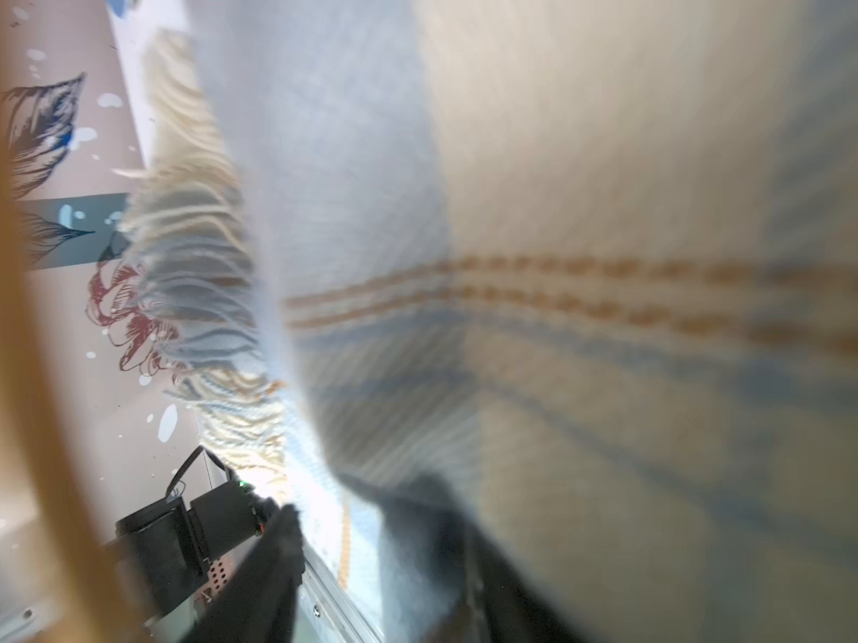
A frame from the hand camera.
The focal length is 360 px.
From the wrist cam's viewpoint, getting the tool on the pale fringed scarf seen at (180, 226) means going up.
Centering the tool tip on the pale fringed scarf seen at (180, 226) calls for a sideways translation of 112 mm left.
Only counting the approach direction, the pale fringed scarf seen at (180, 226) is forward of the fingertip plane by 135 mm.
